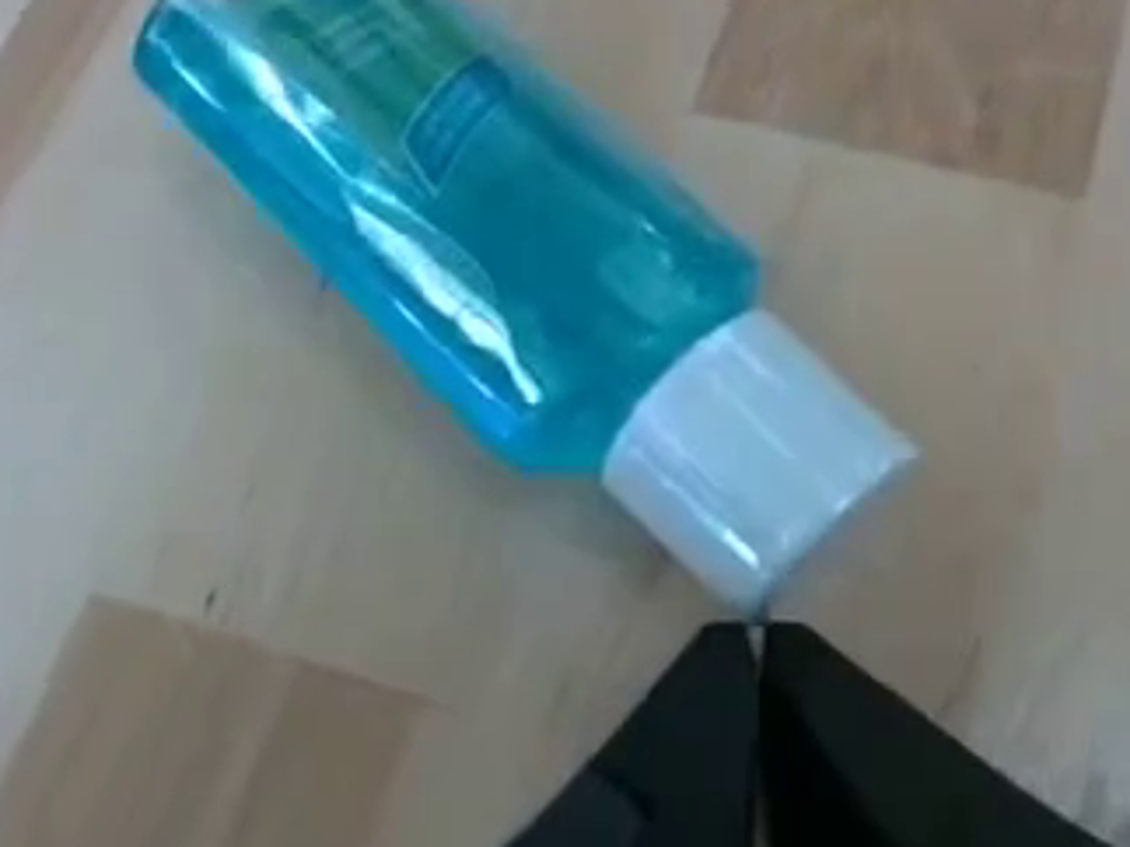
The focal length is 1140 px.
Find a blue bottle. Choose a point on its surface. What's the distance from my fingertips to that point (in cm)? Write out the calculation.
Where the fingertips would meet: pixel (757, 668), depth ≈ 10.9 cm
Blue bottle: pixel (446, 194), depth ≈ 10.5 cm
Ahead = object depth - fingertip depth = 10.5 - 10.9 = -0.4 cm
Right of the fingertips ≈ -2.9 cm
Down from the fingertips ≈ -4.5 cm
Straight-line distance = √(ahead² + right² + down²) = √((-0.4)² + (-2.9)² + (-4.5)²) = 5.4 cm
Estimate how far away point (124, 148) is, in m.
0.136
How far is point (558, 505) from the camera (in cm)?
11.8
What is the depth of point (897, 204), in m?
0.127
